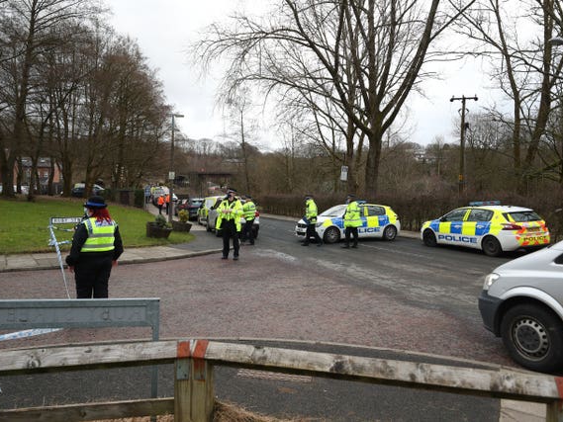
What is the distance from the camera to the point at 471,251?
582 inches

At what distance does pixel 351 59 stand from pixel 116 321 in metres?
21.3

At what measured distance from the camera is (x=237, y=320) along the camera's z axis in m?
6.11

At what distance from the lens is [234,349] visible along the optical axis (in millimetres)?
2316

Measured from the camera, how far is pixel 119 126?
35.9 m

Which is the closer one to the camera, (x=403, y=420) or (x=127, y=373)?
(x=403, y=420)

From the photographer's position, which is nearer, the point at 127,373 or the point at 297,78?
the point at 127,373

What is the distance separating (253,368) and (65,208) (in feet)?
94.8

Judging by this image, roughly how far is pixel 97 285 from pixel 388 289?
5181 mm

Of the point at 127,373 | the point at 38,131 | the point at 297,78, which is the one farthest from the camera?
the point at 38,131

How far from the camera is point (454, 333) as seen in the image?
18.5 feet

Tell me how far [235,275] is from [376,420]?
6.66 meters

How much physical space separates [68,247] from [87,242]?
27.7ft

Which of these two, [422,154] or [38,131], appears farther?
[422,154]

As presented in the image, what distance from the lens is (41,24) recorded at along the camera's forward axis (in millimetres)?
26064

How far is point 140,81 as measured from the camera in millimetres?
36153

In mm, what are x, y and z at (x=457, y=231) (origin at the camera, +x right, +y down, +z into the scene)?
(5749, 678, 14463)

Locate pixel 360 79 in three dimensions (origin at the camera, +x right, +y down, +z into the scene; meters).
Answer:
(3.79, -6.29, 21.22)

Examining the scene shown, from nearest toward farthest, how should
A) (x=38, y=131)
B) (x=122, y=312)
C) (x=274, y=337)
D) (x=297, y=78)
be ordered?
1. (x=122, y=312)
2. (x=274, y=337)
3. (x=297, y=78)
4. (x=38, y=131)

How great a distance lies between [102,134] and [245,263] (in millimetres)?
26922

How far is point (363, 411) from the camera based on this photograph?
3.44 metres

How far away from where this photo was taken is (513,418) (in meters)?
3.39

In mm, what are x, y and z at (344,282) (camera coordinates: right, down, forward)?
(1289, 1450, 9037)
